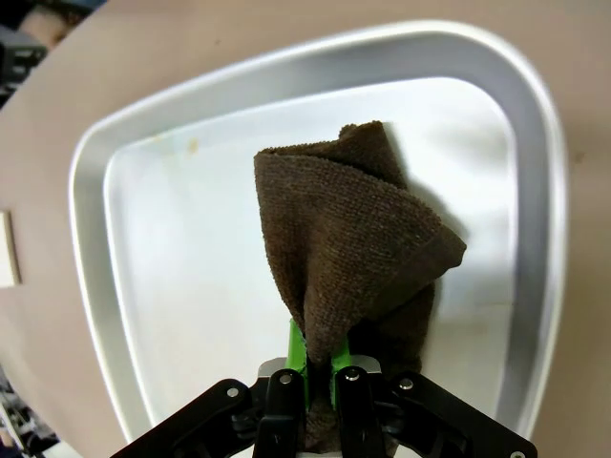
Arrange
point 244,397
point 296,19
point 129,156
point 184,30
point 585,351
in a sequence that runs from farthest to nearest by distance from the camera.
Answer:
1. point 129,156
2. point 184,30
3. point 296,19
4. point 585,351
5. point 244,397

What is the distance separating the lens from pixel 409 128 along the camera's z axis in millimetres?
142

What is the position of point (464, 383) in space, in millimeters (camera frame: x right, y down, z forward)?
(77, 71, 147)

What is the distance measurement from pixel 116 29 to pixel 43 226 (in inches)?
9.00

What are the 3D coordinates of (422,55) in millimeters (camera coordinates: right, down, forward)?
(48, -74, 124)

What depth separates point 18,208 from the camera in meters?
0.35

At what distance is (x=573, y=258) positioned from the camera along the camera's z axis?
118 mm

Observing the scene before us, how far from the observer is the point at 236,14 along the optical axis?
17.1 cm

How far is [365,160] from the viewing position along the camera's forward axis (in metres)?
0.12

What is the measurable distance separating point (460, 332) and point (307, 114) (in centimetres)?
12.5

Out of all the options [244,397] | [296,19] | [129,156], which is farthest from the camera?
[129,156]

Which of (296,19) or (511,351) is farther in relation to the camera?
(296,19)

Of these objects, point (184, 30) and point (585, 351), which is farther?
point (184, 30)

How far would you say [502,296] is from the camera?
135 millimetres

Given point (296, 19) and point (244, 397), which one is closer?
point (244, 397)

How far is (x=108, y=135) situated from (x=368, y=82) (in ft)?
0.56

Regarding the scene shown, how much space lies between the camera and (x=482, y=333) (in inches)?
5.55

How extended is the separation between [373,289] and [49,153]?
354mm

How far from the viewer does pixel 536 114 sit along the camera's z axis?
10.4 cm

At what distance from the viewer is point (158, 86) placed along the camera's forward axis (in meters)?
0.20

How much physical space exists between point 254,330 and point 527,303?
144mm

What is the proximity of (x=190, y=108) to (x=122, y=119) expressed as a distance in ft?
0.17

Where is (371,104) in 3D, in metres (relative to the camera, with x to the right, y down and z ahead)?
(0.030, -0.059, 0.147)
